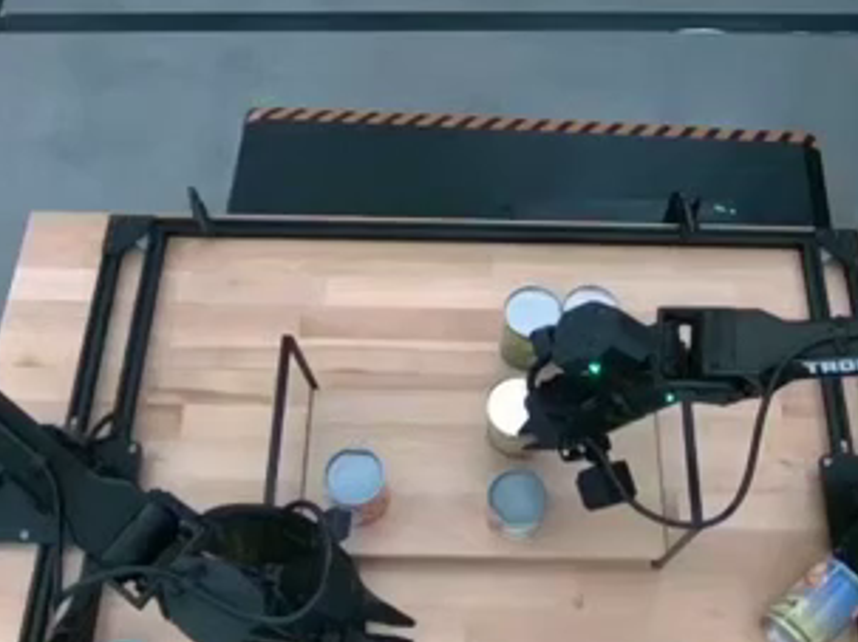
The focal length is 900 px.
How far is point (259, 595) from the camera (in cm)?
71.6
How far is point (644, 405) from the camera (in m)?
0.813
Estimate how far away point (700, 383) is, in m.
0.742
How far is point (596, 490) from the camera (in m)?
0.841
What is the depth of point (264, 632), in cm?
72.0
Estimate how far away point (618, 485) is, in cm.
85.5
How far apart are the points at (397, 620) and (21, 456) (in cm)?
33.0
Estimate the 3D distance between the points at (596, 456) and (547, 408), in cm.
9.2
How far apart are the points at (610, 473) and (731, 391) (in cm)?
16.1
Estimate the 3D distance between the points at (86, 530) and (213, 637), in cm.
13.8
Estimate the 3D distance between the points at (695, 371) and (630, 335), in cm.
6.2
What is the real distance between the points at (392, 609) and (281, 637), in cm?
9.9
